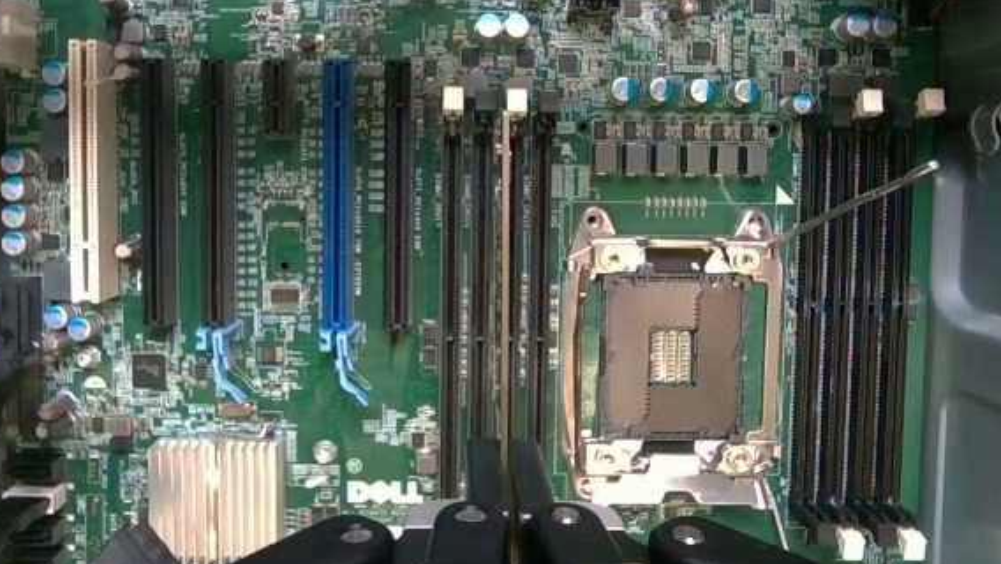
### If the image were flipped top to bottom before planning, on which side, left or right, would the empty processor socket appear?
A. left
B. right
B

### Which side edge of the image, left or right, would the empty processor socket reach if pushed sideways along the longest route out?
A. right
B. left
B

